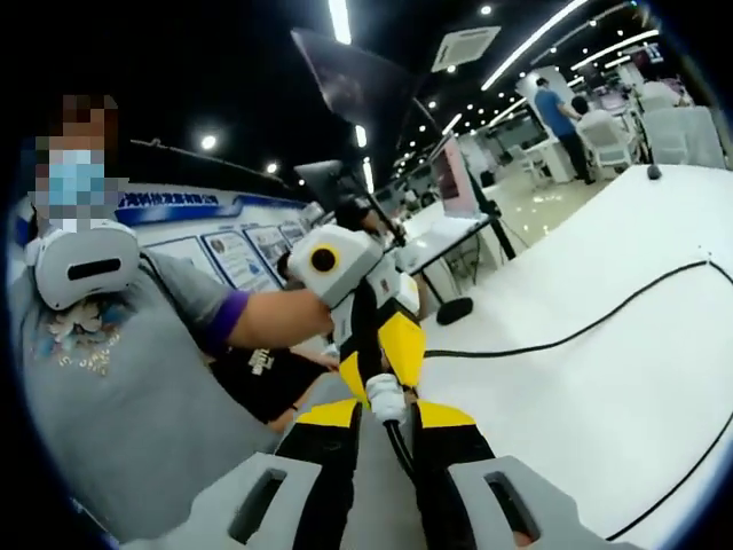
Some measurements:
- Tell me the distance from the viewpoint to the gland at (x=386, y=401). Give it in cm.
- Approx. 11.8 cm
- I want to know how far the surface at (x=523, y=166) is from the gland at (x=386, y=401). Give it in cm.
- Approx. 437.7 cm
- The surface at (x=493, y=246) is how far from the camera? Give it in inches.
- Approx. 73.9 in
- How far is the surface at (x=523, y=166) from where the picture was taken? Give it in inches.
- Approx. 123.2 in
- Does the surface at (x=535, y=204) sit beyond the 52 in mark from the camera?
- Yes
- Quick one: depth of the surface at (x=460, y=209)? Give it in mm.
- Approx. 660 mm
